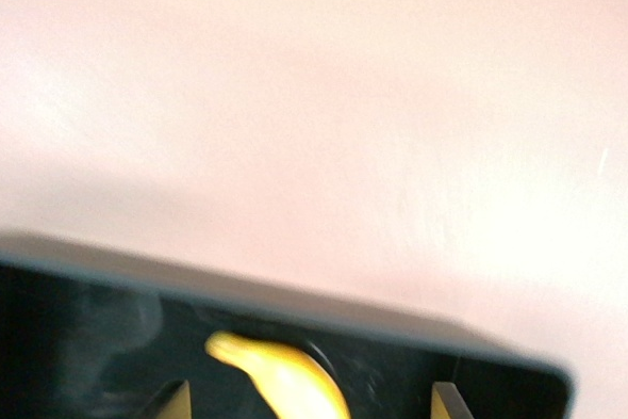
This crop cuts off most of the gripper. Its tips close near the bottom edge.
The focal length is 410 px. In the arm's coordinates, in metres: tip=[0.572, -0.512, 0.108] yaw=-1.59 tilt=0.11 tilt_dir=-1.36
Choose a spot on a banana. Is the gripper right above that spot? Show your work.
Banana: at (303, 396)
Where the gripper would land: (303, 333)
Gap right in the image ≈ -0.001 m
Gap up in the image ≈ -0.031 m
Image right, in the arm's axes = (cos(yaw), sin(yaw)) = (cos(-1.59), sin(-1.59)) = (-0.019, -1.000)
Image up, in the arm's axes = (-sin(yaw), cos(yaw)) = (1.000, -0.019)
Move = gap right × image right + gap up × image up = -0.001 × (-0.019, -1.000) + (-0.031) × (1.000, -0.019) = (-0.031, 0.002) m
Target = tip + move = (0.572, -0.512) + (-0.031, 0.002) = (0.541, -0.510) m
Distance to move = √((-0.031)² + 0.002²) = 0.031 m
Lined up (within 0.02 m)? 0.031 ≥ 0.02, so no
